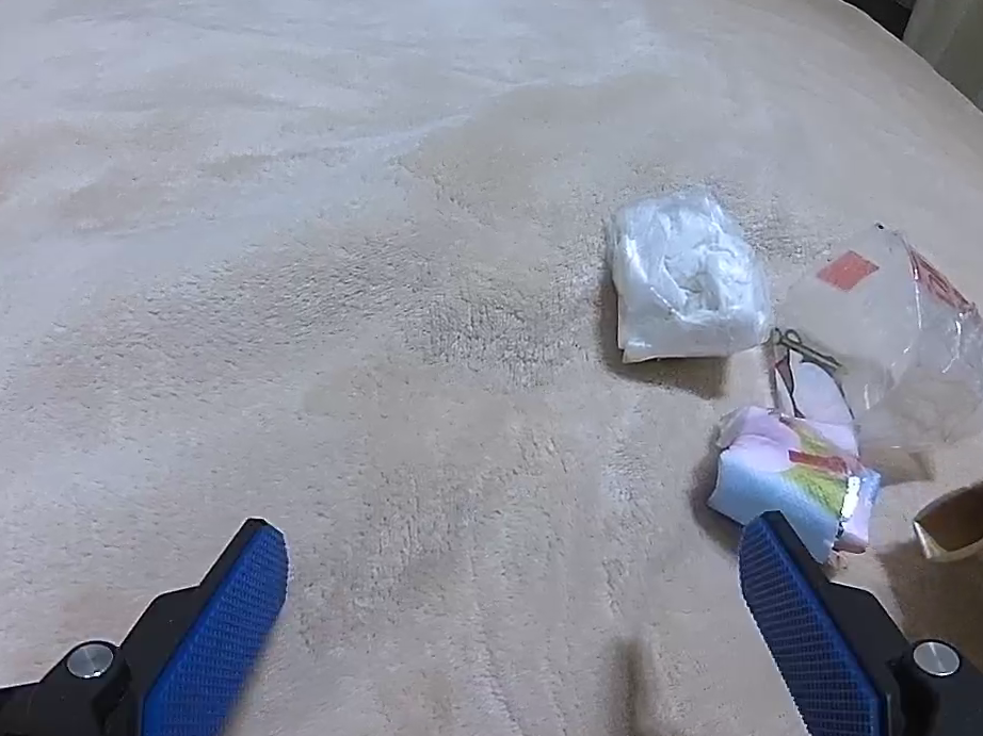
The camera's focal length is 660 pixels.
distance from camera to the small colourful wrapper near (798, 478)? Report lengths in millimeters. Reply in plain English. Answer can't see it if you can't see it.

It's roughly 163 millimeters from the lens.

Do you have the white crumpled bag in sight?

Yes.

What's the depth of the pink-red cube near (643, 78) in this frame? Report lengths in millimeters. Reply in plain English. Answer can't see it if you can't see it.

can't see it

